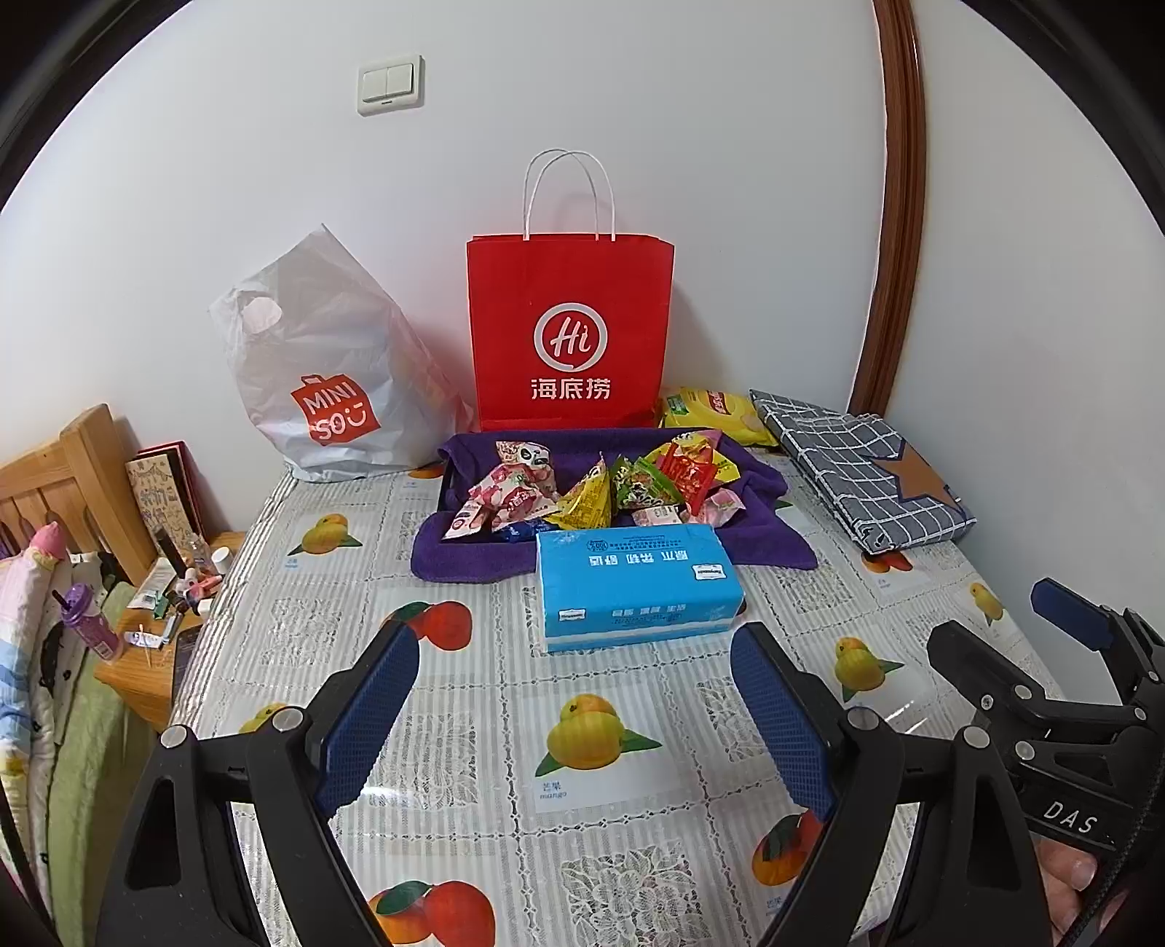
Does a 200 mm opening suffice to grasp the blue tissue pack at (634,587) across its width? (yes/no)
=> yes
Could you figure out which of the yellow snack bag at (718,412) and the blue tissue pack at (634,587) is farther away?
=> the yellow snack bag
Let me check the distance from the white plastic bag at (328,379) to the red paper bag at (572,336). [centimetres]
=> 27.8 cm
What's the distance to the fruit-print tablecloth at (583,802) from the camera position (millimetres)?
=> 240 mm
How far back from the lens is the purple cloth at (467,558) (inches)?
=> 14.9 in
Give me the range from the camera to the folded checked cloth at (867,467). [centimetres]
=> 55.4 cm
